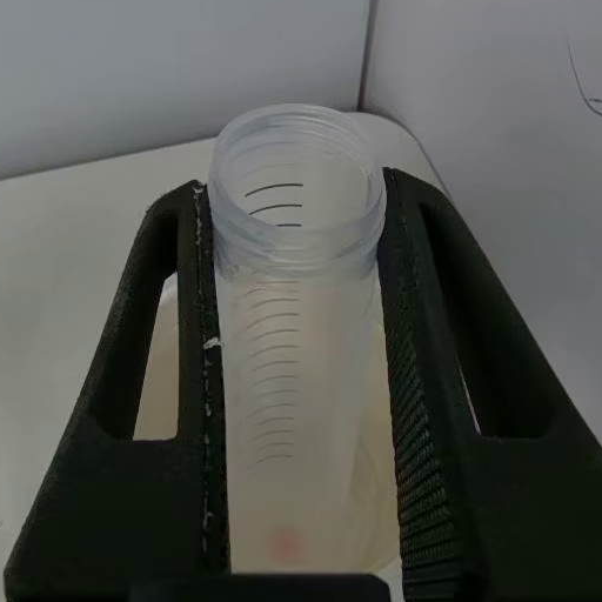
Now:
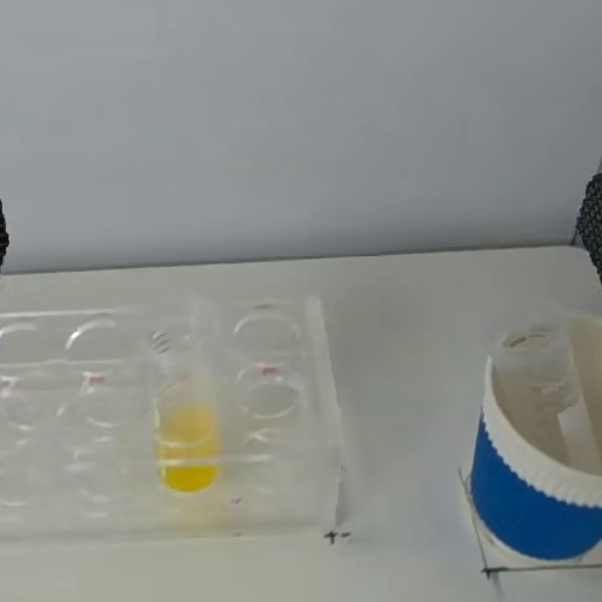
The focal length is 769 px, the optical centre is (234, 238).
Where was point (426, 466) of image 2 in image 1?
hidden
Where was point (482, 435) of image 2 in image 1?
hidden
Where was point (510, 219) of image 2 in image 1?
[262, 92]
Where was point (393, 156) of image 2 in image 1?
[55, 24]
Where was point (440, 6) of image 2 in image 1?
out of view
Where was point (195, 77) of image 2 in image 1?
out of view
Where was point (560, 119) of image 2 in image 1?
out of view
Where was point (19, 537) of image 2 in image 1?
out of view
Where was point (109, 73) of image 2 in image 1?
out of view
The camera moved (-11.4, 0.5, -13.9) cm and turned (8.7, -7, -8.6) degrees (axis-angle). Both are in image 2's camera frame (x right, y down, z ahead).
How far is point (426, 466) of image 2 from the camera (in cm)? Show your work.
Match in image 1: hidden, so can't triangulate
Depth by eye ≈ 36.7 cm
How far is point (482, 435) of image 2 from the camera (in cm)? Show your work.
Match in image 1: hidden, so can't triangulate
Depth by eye ≈ 30.7 cm
